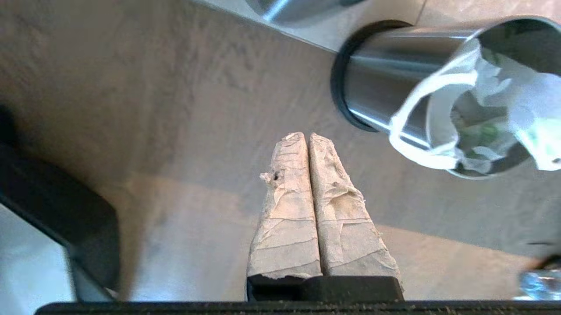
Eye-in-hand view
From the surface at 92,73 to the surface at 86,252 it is thirty-two centimetres.
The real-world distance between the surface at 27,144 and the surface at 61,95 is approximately thirteen centimetres.
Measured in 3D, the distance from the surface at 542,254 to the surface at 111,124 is one hundred nineteen centimetres.
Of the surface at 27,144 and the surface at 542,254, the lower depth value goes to the surface at 27,144.
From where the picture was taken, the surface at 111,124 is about fifty-six centimetres away.
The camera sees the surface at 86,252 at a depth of forty-two centimetres.
